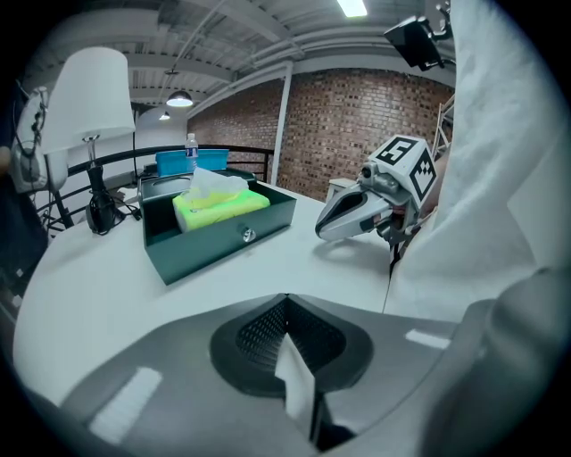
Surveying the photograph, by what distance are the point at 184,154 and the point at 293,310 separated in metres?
0.818

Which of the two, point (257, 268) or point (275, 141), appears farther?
point (275, 141)

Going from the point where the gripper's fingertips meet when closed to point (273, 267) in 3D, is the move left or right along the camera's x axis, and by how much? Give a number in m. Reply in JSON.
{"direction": "left", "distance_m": 0.024}

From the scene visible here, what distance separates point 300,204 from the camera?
405 millimetres

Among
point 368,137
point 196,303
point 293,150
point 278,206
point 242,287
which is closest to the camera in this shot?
point 196,303

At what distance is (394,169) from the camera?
0.464ft

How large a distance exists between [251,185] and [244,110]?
3286mm

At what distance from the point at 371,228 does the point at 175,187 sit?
1.068ft

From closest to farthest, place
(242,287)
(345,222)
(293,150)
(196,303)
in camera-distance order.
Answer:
1. (196,303)
2. (242,287)
3. (345,222)
4. (293,150)

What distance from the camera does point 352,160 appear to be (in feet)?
5.366

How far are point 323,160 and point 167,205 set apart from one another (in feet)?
6.919

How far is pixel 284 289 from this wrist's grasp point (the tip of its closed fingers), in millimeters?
40

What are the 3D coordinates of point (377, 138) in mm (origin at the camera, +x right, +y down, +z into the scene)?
(1192, -1151, 1351)

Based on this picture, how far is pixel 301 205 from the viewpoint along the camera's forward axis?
398mm

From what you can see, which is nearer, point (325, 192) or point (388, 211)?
point (388, 211)

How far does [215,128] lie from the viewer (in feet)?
9.972

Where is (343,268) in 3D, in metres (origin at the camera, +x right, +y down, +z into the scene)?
(0.087, 0.061, 0.188)

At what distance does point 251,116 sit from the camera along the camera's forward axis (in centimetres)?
229.4

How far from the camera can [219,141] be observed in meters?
3.074

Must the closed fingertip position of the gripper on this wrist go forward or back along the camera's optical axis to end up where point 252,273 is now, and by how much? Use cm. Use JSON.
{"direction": "forward", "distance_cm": 4.8}

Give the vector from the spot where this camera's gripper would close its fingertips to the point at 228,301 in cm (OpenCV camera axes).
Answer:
(-6.5, 2.1, 1.1)

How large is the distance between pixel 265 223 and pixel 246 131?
10.408 ft

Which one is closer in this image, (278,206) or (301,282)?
(301,282)

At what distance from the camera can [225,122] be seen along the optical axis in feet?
9.065

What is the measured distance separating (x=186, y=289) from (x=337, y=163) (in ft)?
6.948

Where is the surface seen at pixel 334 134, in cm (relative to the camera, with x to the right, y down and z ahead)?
(69.8, -134.5, 165.0)

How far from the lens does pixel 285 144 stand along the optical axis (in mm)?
2110
